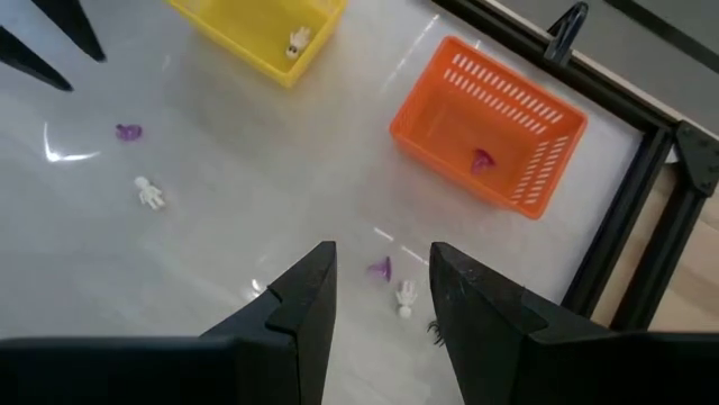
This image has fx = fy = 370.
hey, in this photo is the white skeleton at (151, 195) on the left or right side of the orange basket at (475, 110)?
A. right
B. left
-> B. left
Is the yellow basket at (251, 26) within 50 centimeters of the gripper fingertips along a straight line?
A. Yes
B. No
-> A. Yes
The orange basket at (475, 110) won't move. To reach it, does the yellow basket at (251, 26) go up or down in the image?
A. up
B. down
-> B. down
